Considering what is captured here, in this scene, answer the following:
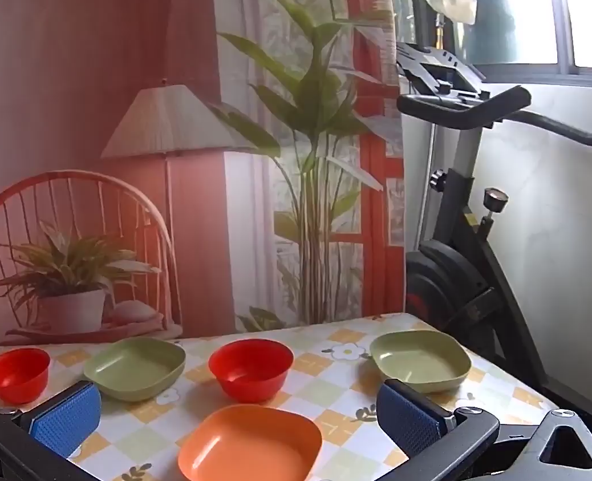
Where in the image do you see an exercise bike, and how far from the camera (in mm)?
(481, 239), 882 mm

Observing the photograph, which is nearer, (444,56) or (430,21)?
(444,56)

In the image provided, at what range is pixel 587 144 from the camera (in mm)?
783

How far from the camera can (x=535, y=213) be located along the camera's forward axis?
102.4cm

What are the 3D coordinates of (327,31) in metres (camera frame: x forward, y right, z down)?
(0.804, 0.076, -0.429)

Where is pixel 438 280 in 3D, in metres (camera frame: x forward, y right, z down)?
(0.996, 0.347, 0.090)

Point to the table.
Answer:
(156,450)

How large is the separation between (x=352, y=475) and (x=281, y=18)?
78.0 cm

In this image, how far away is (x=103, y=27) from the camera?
2.114ft

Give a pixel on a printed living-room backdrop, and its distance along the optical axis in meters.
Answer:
[76, 125], 0.671 meters

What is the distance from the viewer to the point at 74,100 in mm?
659

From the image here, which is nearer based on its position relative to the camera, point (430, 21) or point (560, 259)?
point (560, 259)

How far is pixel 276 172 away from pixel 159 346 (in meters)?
0.40

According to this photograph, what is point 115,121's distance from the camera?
69.7 cm

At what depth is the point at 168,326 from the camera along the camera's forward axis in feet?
2.80

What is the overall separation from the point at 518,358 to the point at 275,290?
540 mm

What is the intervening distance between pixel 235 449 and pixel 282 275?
475 millimetres

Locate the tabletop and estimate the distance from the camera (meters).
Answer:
(510, 399), 0.542 meters

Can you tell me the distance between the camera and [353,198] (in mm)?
901

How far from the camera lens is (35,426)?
0.08 meters

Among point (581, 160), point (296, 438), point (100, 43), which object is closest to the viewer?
point (296, 438)

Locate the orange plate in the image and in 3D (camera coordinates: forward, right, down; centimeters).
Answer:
(251, 450), at (45.7, -4.7, 24.5)
